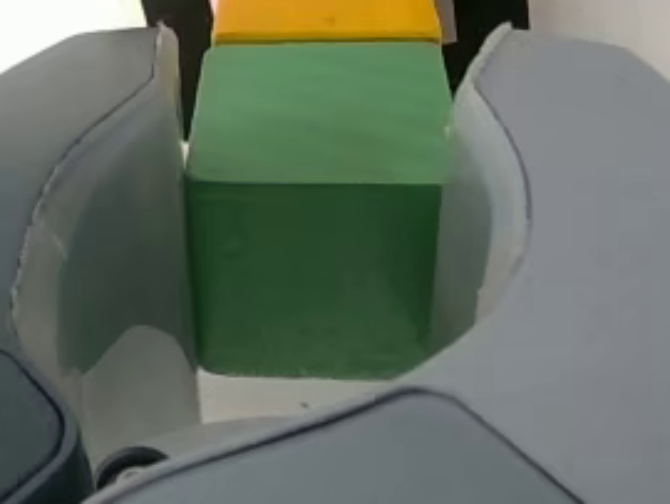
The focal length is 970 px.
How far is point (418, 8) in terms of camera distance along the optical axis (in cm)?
16.4

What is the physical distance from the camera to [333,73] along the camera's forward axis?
5.69 inches

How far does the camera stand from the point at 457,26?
0.833 feet

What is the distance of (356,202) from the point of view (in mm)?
123

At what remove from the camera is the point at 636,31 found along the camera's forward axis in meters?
0.257

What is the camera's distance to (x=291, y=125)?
0.436 feet

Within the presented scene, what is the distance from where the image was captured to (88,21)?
25.0 cm

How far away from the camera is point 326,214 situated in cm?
12.4

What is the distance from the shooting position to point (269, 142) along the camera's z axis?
13.0cm
